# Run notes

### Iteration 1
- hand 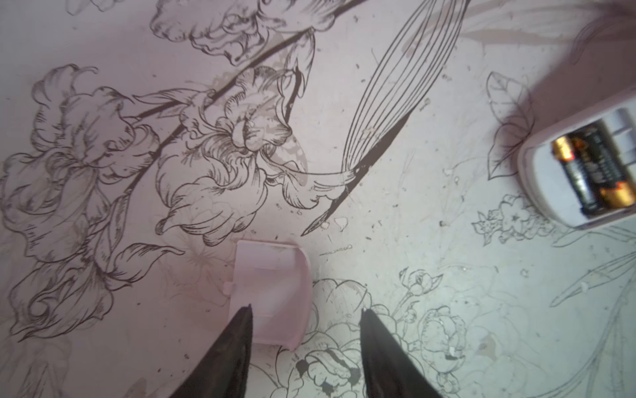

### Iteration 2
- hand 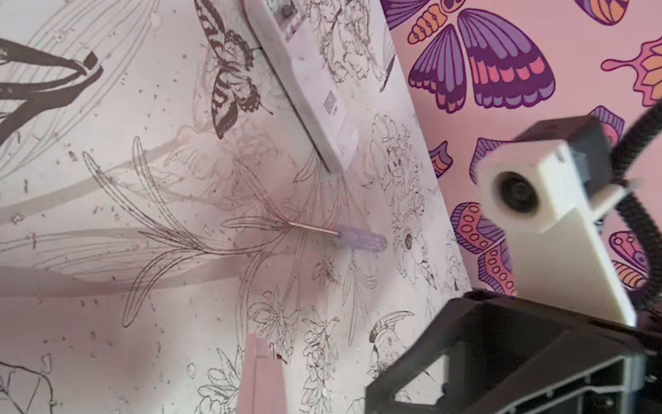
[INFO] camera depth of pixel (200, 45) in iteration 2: 27 cm
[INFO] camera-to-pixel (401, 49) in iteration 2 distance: 66 cm
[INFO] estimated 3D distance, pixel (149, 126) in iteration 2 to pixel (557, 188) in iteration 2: 19 cm
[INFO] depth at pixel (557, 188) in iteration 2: 20 cm
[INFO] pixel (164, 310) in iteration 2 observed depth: 20 cm
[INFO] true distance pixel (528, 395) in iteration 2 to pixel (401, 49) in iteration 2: 56 cm
